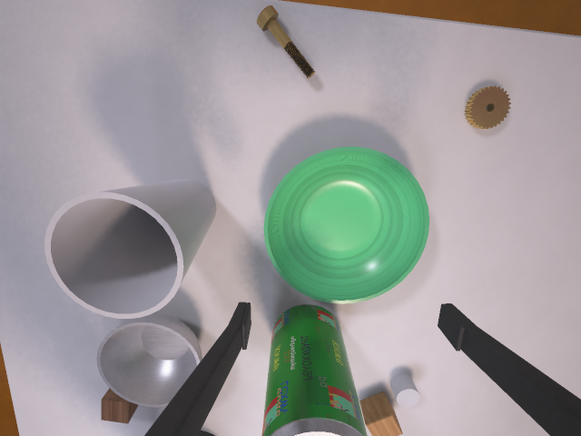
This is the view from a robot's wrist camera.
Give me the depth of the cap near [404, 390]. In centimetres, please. 28.1
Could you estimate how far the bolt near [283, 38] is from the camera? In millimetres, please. 205
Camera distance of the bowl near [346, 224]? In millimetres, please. 251
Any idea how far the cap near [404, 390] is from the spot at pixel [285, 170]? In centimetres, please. 23.7
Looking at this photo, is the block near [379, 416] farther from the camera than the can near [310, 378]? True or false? True
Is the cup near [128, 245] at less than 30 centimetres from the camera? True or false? True
